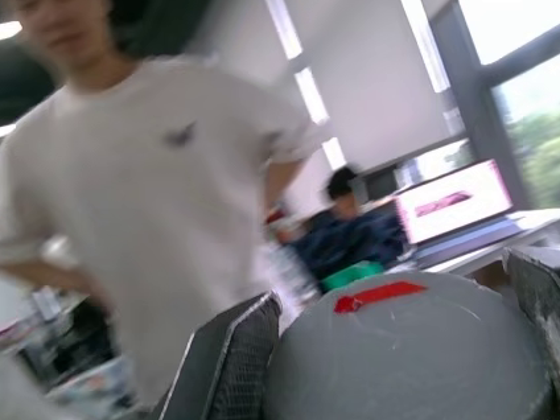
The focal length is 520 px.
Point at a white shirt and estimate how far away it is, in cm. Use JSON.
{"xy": [140, 171], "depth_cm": 95.8}
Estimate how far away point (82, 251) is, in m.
0.98
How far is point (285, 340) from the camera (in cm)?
9.6
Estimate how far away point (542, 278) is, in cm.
8.3
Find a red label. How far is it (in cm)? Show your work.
Position in the image: (351, 303)
Edge pixels: (335, 308), (418, 284)
Size in the image = √((418 − 335)² + (308 − 284)²) = 86 px
Actual size ≈ 1.7 cm
Depth = focal length × actual size ÷ size in the image = 520 × 1.7 ÷ 86 = 10.3 cm
